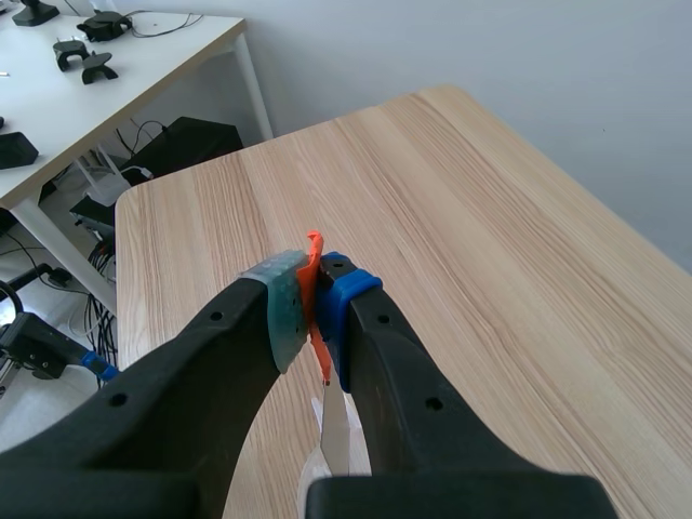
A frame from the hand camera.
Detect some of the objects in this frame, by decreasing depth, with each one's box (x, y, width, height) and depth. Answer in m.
black plastic part: [77, 11, 56, 31]; 1.038 m
black plastic part: [53, 40, 37, 31]; 0.978 m
black plastic part: [82, 53, 36, 31]; 0.917 m
white desk: [0, 13, 272, 302]; 0.842 m
black plastic part: [0, 132, 38, 38]; 0.726 m

